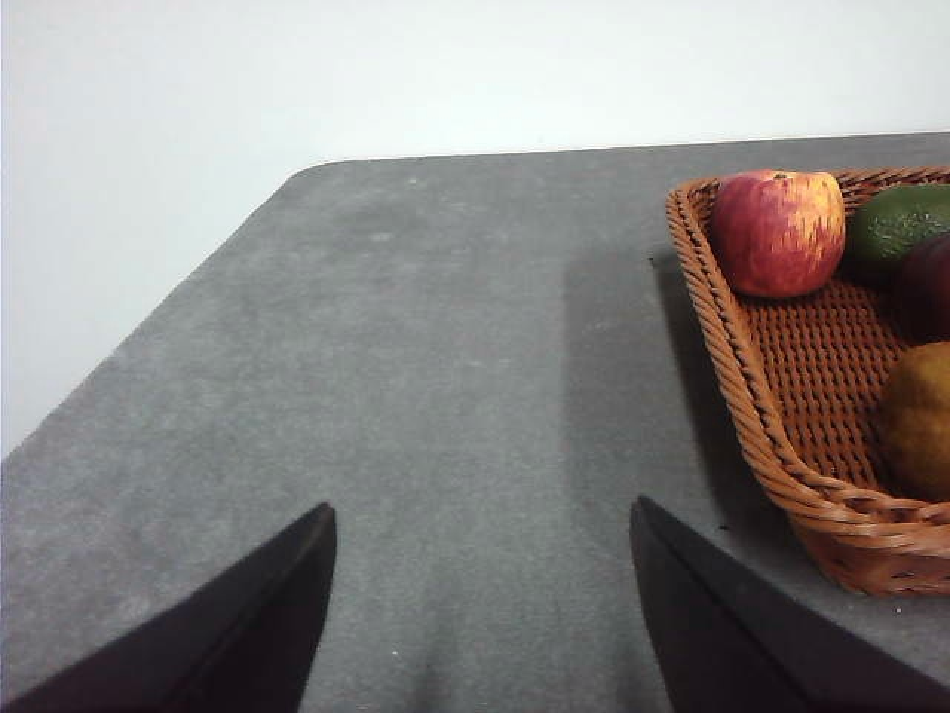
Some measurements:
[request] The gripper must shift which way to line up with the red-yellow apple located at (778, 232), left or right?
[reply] Right
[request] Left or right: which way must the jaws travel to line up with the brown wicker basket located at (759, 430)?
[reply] Right
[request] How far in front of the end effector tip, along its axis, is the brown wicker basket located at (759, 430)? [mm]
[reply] 95 mm
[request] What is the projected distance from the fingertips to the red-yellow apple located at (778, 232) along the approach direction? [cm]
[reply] 24.9 cm
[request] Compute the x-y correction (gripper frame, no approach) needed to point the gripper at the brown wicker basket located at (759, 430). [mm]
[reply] Right 89 mm and down 29 mm
